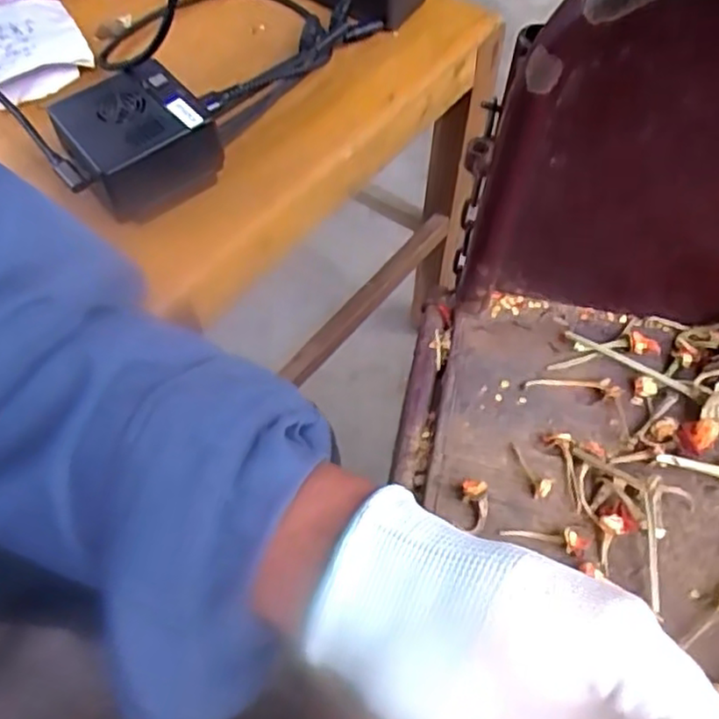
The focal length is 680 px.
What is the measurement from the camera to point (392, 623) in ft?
0.71

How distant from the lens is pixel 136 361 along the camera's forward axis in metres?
0.29

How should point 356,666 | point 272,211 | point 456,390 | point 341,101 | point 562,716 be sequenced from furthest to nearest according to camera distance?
point 341,101
point 272,211
point 456,390
point 356,666
point 562,716

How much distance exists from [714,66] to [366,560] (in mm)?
219

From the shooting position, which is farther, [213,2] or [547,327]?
[213,2]

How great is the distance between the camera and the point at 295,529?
0.24 meters

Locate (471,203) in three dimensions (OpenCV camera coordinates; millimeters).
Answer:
(59, -82, 357)

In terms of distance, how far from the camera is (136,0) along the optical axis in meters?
0.52

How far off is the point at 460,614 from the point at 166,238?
308mm

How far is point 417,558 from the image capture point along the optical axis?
0.22 metres

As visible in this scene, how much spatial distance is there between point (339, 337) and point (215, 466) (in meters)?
0.38

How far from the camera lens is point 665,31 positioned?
241 mm

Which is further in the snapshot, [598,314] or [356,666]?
[598,314]

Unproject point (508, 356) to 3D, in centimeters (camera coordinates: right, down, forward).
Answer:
(8.5, -0.2, 38.7)

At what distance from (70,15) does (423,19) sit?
0.27m

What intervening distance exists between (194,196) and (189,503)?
24.5cm

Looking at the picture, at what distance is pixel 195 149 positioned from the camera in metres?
0.42

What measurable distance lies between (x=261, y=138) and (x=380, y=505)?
0.33 m

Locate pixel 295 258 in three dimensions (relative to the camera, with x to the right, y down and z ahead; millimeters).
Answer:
(-84, -133, 892)

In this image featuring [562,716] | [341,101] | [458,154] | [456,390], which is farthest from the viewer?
[458,154]

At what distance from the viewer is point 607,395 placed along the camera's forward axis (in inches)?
14.48

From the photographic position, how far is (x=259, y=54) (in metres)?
0.53

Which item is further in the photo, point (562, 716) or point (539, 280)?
point (539, 280)
